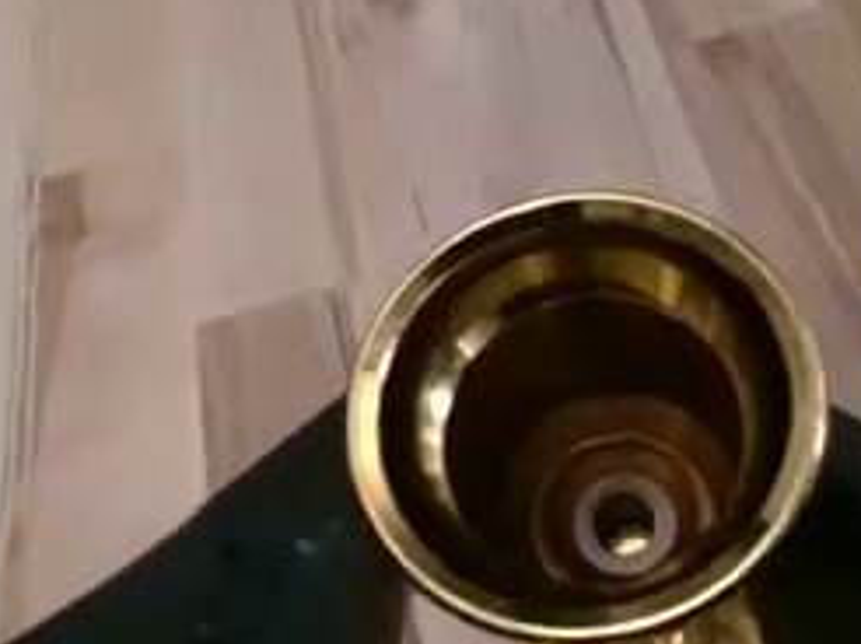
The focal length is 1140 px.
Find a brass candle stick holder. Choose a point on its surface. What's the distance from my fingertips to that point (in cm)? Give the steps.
Where the fingertips would meet: pixel (583, 416), depth ≈ 10.9 cm
Brass candle stick holder: pixel (586, 386), depth ≈ 9.9 cm
Ahead = object depth - fingertip depth = 9.9 - 10.9 = -1.0 cm
Right of the fingertips ≈ -0.1 cm
Down from the fingertips ≈ -0.4 cm
Distance = sqrt(ahead^2 + right^2 + down^2) = sqrt((-1.0)^2 + (-0.1)^2 + (-0.4)^2) = 1.1 cm
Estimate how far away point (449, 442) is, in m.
0.091
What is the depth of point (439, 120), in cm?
30.5
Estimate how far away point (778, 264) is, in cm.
26.1
